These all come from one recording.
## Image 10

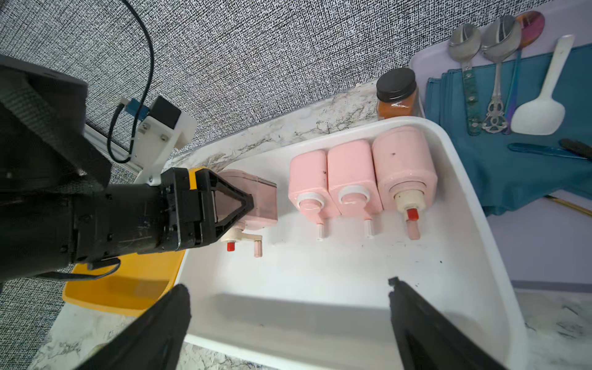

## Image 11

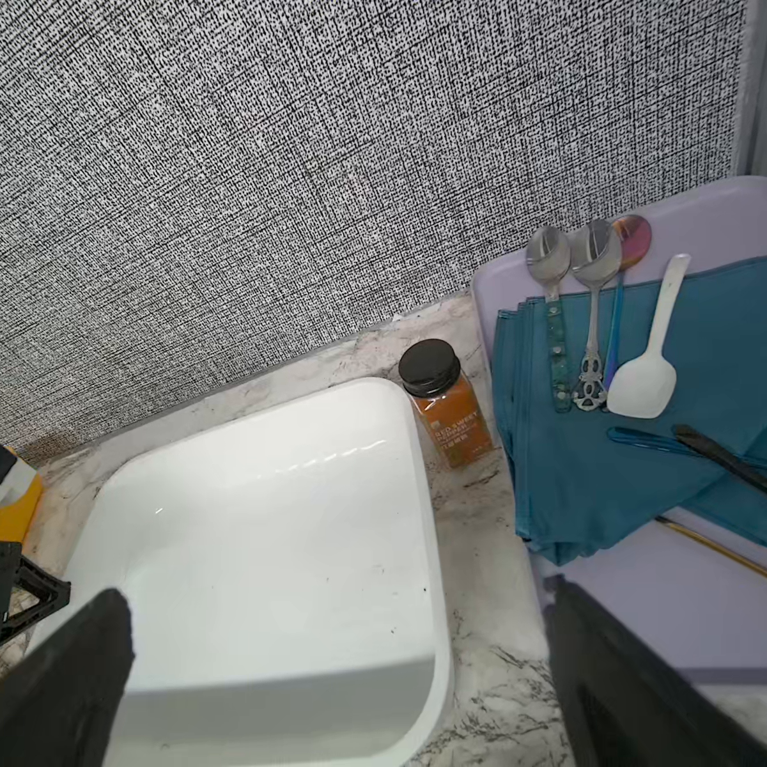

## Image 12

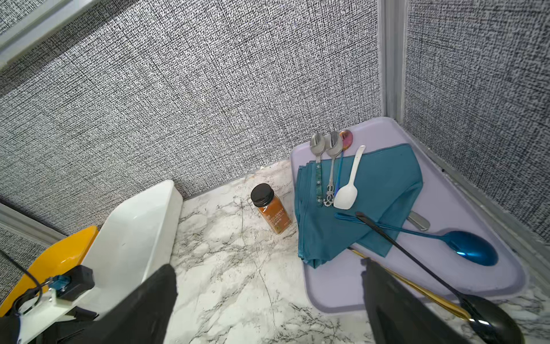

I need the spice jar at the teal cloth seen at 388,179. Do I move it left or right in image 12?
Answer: right
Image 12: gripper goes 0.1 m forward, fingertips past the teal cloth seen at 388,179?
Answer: no
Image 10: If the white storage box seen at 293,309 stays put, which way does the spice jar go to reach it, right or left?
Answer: left
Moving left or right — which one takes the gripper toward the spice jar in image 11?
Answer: right
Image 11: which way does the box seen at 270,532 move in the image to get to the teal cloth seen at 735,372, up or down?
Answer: up
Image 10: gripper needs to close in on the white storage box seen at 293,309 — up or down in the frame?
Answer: down
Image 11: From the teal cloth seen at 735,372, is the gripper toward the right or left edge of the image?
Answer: left
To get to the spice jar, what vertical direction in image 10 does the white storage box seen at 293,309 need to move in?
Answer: up
